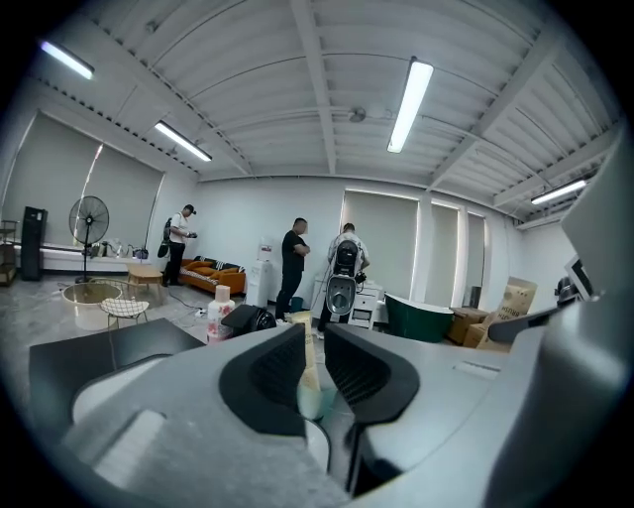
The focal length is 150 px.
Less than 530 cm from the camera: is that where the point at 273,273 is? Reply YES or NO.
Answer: YES.
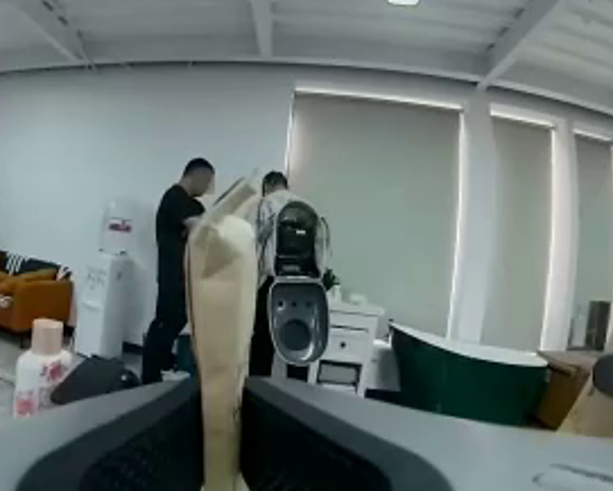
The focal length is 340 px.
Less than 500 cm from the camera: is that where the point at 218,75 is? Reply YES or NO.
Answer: YES.
